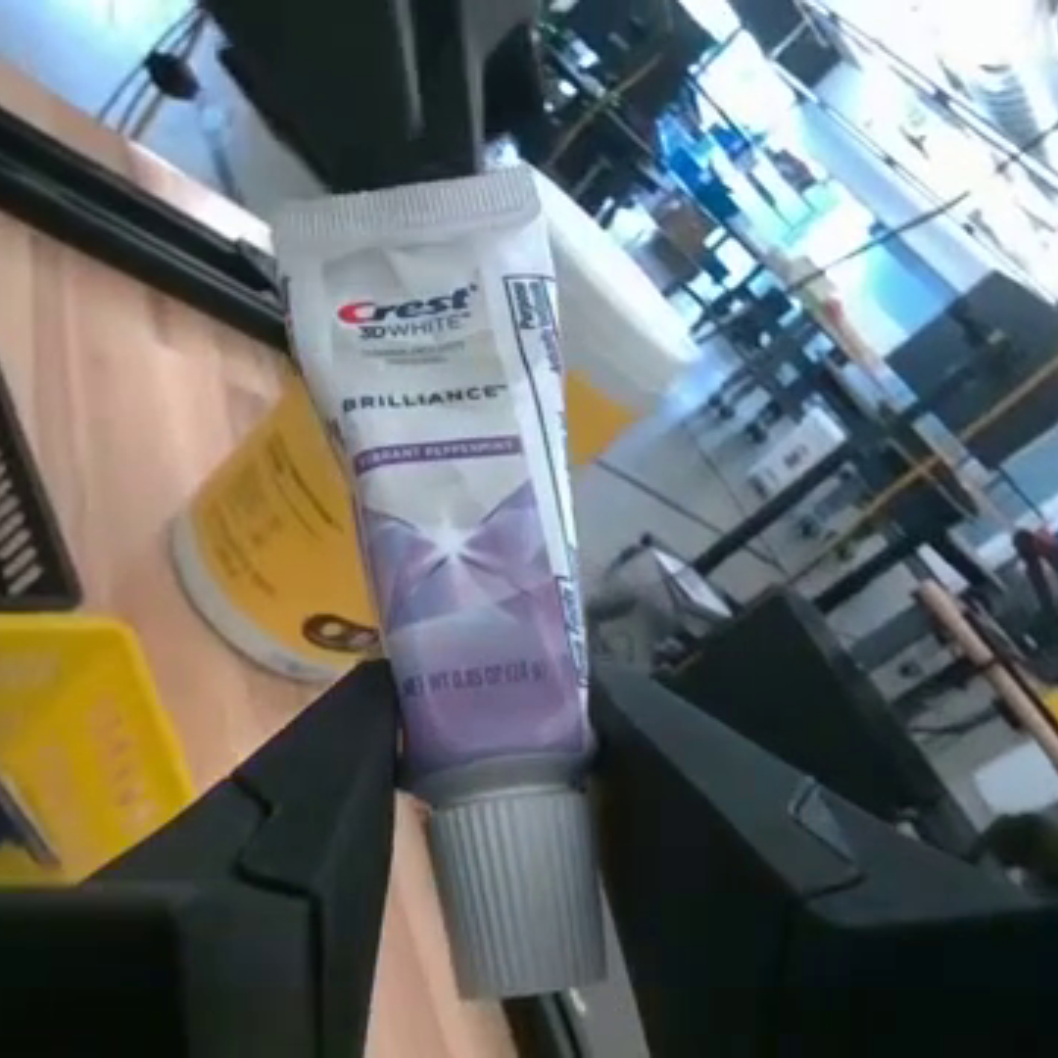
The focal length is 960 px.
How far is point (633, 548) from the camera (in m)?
3.56
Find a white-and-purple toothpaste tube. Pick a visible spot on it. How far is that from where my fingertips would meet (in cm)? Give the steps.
Where the fingertips would meet: at (511, 699), depth ≈ 10.9 cm
White-and-purple toothpaste tube: at (415, 263), depth ≈ 10.8 cm
Ahead = object depth - fingertip depth = 10.8 - 10.9 = -0.1 cm
Right of the fingertips ≈ -1.1 cm
Down from the fingertips ≈ -5.0 cm
Distance = sqrt(ahead^2 + right^2 + down^2) = sqrt((-0.1)^2 + (-1.1)^2 + (-5.0)^2) = 5.1 cm
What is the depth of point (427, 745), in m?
0.10
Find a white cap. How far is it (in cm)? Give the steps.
Pixel: (515, 839)
Edge pixels: (505, 795), (533, 993)
Apparent size = sqrt((533 - 505)^2 + (993 - 795)^2) = 200 px
Physical size ≈ 1.9 cm
Depth = focal length * physical size / apparent size = 960 * 1.9 / 200 = 9.1 cm
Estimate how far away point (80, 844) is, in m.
0.28
